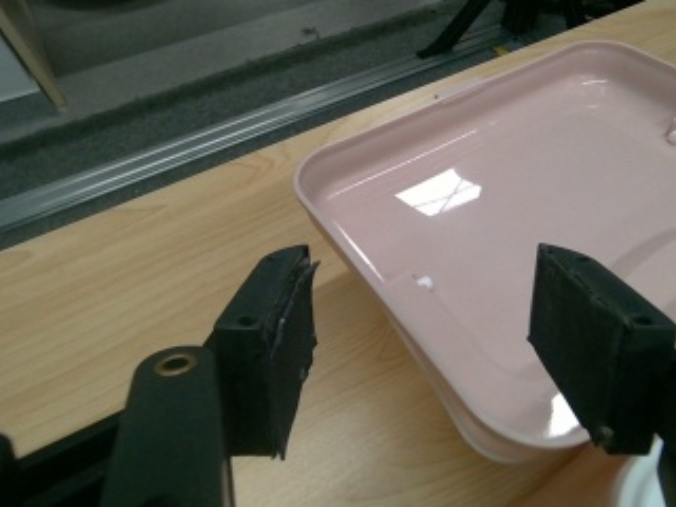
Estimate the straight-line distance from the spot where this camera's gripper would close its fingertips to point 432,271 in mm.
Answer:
87

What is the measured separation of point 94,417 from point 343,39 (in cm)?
141.8

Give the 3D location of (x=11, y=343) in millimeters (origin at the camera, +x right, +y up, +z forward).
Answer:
(-186, -51, 277)

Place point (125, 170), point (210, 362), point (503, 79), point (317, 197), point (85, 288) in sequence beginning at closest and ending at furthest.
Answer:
point (210, 362)
point (317, 197)
point (503, 79)
point (85, 288)
point (125, 170)

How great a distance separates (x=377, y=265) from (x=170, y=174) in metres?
1.07

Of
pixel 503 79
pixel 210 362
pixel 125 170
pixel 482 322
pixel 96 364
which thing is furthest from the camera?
pixel 125 170

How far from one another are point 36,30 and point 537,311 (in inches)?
70.75

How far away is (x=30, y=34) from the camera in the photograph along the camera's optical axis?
4.247 ft

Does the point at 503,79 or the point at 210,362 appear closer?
the point at 210,362

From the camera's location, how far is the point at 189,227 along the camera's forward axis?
318mm

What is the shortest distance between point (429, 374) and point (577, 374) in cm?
7.9

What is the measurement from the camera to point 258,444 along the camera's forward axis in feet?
0.25

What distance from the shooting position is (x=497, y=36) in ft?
4.74

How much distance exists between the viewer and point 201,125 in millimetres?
1245

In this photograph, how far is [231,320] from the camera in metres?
0.07

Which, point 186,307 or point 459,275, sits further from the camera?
point 186,307

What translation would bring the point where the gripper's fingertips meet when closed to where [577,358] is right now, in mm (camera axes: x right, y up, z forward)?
(24, -11, -33)

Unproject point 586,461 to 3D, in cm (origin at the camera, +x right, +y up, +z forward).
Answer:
(12.6, -10.6, 22.2)

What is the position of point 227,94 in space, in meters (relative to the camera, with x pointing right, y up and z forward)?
(-0.307, 0.446, 1.307)

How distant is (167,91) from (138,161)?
268 millimetres

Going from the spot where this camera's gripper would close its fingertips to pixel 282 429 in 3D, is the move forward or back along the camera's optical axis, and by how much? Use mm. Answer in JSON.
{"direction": "back", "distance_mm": 34}

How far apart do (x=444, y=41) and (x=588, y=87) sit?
1.24 m

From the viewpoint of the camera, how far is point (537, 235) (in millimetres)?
204

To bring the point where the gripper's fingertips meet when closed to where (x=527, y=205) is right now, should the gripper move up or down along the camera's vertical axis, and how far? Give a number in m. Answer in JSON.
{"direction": "up", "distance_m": 0.031}

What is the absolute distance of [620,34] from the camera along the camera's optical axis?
1.410 ft

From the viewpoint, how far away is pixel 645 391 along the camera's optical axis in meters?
0.07

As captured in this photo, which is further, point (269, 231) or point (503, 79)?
point (269, 231)
